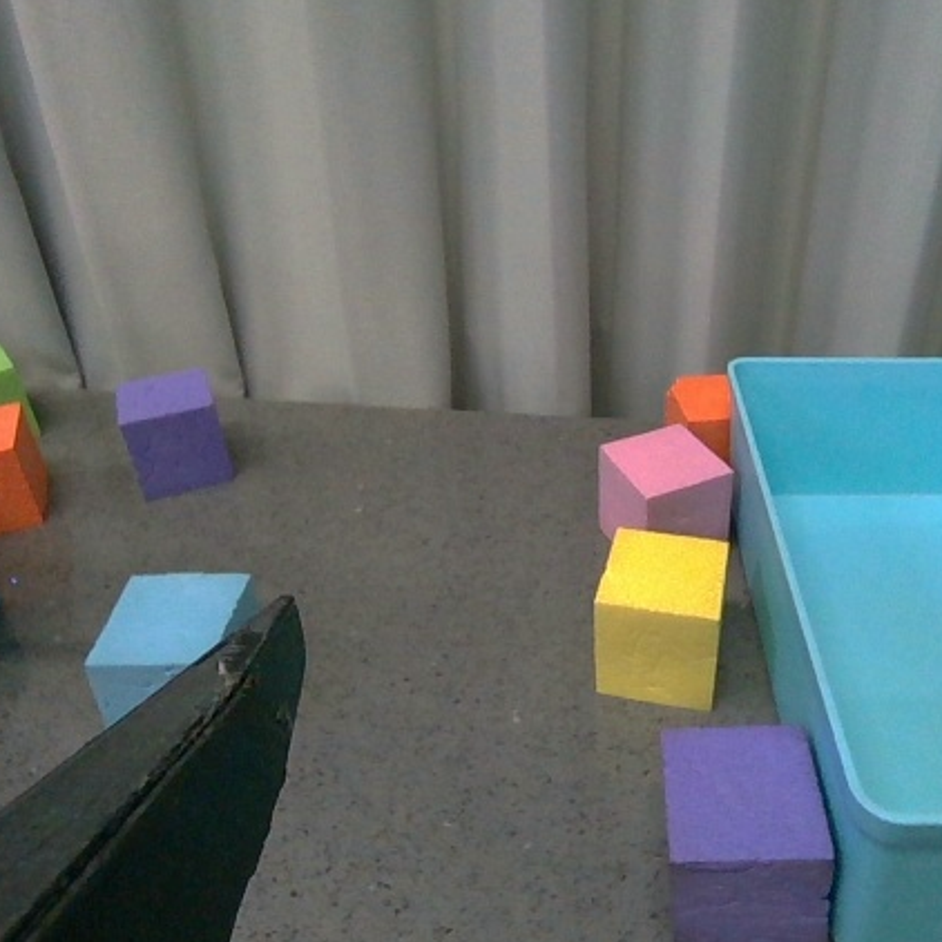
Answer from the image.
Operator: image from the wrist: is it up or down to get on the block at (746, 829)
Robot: down
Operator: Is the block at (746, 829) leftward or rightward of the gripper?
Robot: right
